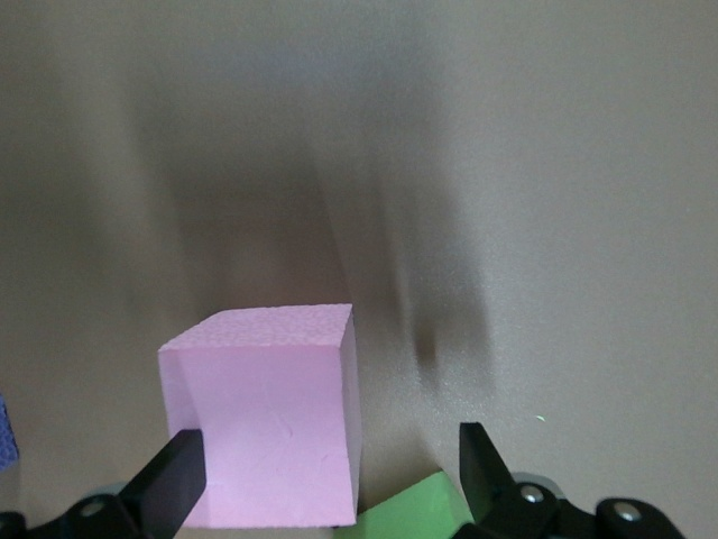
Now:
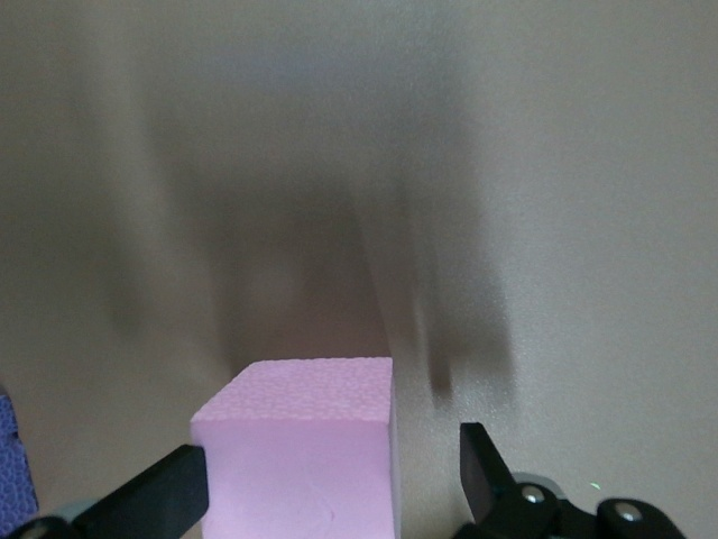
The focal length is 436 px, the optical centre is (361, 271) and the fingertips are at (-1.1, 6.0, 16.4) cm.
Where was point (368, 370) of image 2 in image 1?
[328, 312]
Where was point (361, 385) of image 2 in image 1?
[319, 322]
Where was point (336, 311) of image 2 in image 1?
[301, 268]
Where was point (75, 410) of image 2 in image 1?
[53, 362]
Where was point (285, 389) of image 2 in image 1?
[248, 327]
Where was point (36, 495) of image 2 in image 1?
[16, 442]
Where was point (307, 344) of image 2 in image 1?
[274, 297]
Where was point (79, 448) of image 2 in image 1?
[58, 397]
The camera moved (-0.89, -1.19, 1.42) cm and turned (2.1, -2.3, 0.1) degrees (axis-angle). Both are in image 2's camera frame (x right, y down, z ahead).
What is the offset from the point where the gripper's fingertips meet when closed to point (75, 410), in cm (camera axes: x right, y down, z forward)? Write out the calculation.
Match in image 1: (53, 362)
Lens distortion: small
With the camera's turn undone = (53, 362) rotated by (-2.1, 2.3, -0.1) degrees = (76, 377)
Shift in y = 377 - 410 = -33 px
Pixels from centre = 377 - 271 = 106 px
Depth = (focal length · move down - pixels from centre · move ahead) / shift = (436 · (-1.19) - 106 · 1.42) / (-33) = (-518.84 - 150.52) / (-33) = -669.36 / (-33) = 20.3 cm
Right of the camera ≈ -13.5 cm
Down from the camera ≈ 6.6 cm
From the fingertips = (right, down, depth) - fingertips = (-13.5, 6.6, 20.3) - (-1.1, 6.0, 16.4) = (-12.4, 0.6, 3.9) cm
Would closing now pinch that exact spot? no
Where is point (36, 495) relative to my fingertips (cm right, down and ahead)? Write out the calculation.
Match in image 1: (16, 442)
Lens distortion: small
With the camera's turn undone = (16, 442) rotated by (-2.1, 2.3, -0.1) degrees = (39, 456)
Shift in y = 456 - 495 = -39 px
Pixels from centre = 456 - 271 = 185 px
Depth = (focal length · move down - pixels from centre · move ahead) / shift = (436 · (-1.19) - 185 · 1.42) / (-39) = (-518.84 - 262.7) / (-39) = -781.54 / (-39) = 20.0 cm
Right of the camera ≈ -15.1 cm
Down from the camera ≈ 10.4 cm
From the fingertips = (right, down, depth) - fingertips = (-15.1, 10.4, 20.0) - (-1.1, 6.0, 16.4) = (-14.0, 4.4, 3.6) cm
Would closing now pinch that exact spot? no
